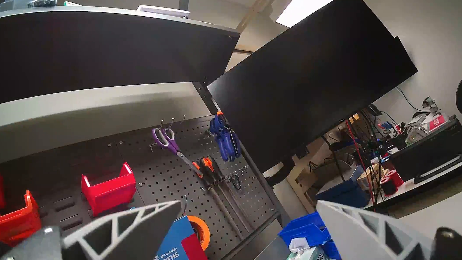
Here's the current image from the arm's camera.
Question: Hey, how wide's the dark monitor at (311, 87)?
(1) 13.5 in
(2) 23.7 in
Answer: (1) 13.5 in

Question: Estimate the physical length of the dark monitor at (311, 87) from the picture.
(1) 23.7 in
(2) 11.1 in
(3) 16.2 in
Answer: (1) 23.7 in

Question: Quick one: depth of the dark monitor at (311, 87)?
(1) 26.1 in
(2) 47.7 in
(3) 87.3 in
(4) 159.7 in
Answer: (1) 26.1 in

